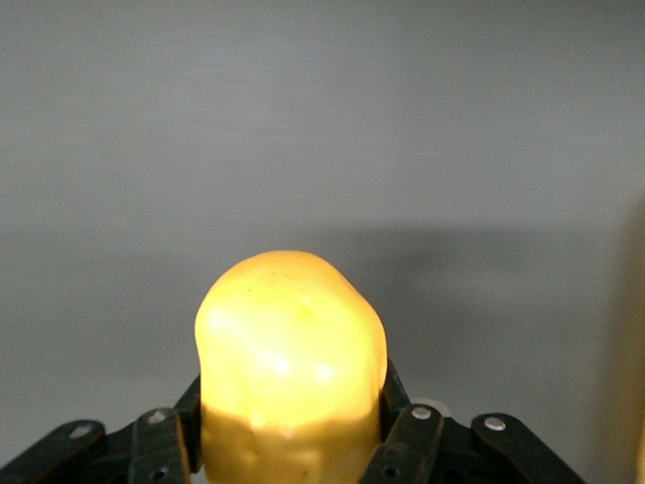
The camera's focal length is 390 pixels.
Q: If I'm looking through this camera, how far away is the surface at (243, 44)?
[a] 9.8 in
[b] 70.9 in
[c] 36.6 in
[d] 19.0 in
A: a
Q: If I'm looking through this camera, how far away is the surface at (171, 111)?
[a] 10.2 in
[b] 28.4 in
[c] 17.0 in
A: a
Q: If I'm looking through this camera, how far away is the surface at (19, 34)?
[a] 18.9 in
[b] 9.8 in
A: b
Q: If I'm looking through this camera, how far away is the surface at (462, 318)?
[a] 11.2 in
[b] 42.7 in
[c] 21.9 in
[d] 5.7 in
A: a
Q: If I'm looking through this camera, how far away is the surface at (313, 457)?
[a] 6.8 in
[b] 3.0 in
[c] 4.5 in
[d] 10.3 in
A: c
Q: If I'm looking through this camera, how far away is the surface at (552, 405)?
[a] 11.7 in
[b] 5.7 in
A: a
